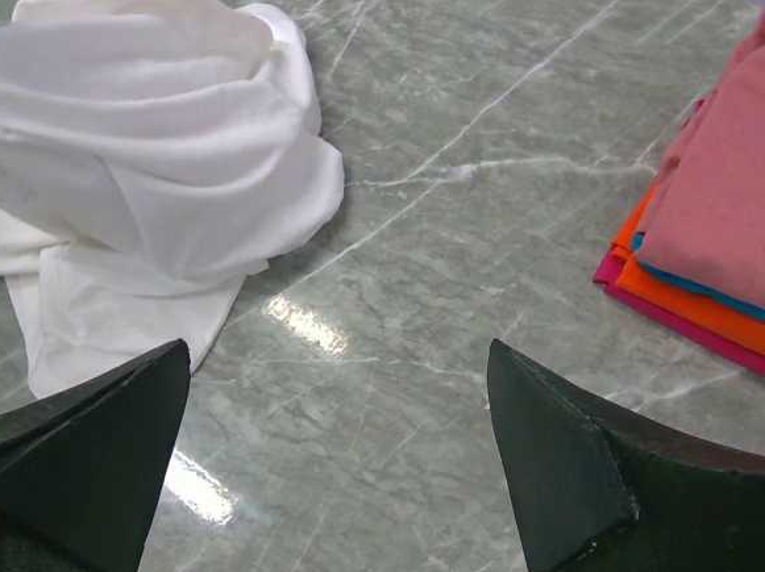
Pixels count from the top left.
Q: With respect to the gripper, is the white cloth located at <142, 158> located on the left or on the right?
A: Left
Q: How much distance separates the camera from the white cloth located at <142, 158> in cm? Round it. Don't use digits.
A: Twenty-nine centimetres
